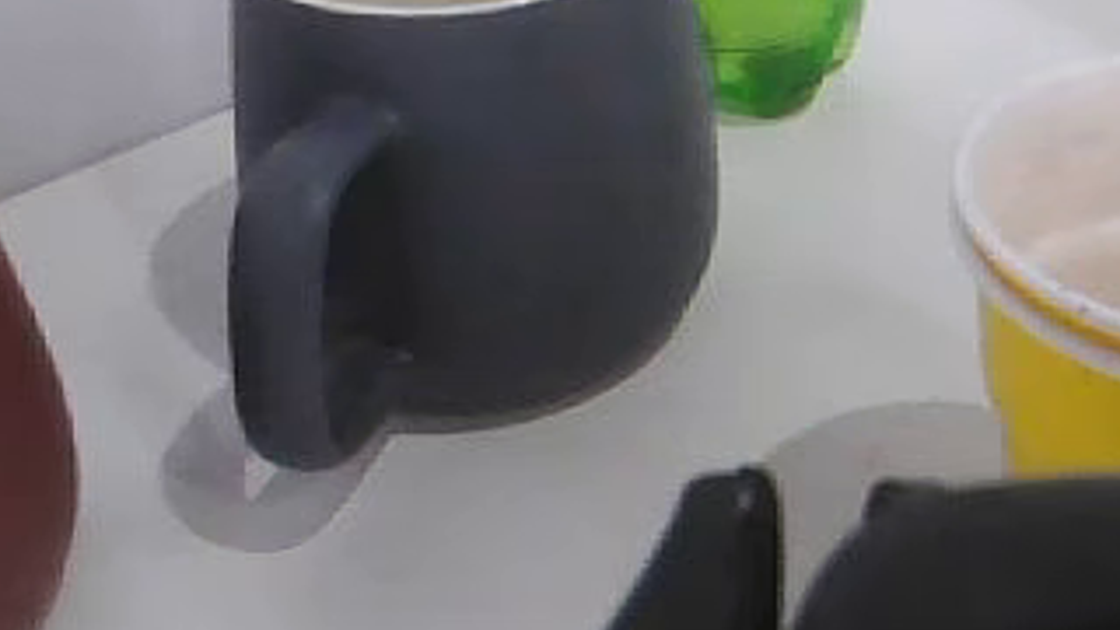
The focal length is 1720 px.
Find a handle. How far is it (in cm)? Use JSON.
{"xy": [313, 390], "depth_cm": 27.2}
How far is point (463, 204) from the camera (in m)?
0.295
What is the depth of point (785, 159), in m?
0.402
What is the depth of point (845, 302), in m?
0.353
